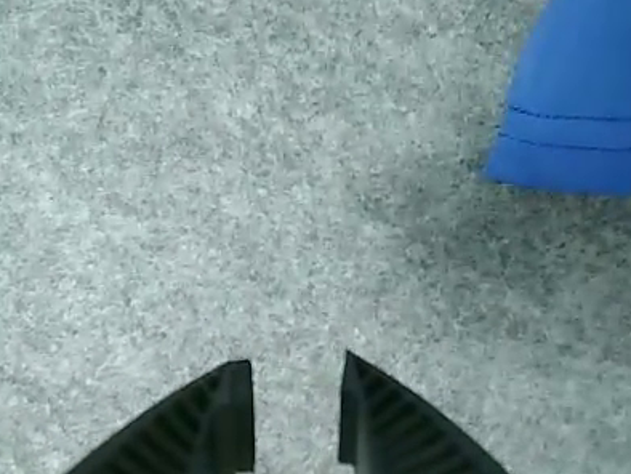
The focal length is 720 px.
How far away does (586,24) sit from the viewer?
0.162m

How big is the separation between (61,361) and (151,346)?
0.026m

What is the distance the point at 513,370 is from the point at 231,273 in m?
0.081

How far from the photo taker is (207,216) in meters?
0.196

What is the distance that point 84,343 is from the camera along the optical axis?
0.203 m

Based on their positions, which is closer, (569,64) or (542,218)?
(569,64)

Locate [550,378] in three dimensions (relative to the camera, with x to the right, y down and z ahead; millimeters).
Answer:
(64, 39, 197)

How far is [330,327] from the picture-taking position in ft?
0.650

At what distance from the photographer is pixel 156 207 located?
0.644ft

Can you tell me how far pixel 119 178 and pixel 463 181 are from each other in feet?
0.303

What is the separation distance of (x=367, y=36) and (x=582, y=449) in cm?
12.6

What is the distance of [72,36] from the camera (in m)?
0.191

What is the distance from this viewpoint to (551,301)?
7.66 inches

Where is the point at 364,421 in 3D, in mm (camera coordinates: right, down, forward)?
(8, 30, 116)

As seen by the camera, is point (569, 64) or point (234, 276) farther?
point (234, 276)

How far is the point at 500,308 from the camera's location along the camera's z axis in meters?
0.195

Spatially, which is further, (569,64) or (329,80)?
(329,80)

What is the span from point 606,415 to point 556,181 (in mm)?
69

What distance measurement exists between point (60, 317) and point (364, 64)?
0.109 meters

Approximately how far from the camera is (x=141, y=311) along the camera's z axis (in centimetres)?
20.1

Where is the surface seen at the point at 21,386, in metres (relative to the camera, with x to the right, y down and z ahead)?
(-0.085, 0.043, 0.205)
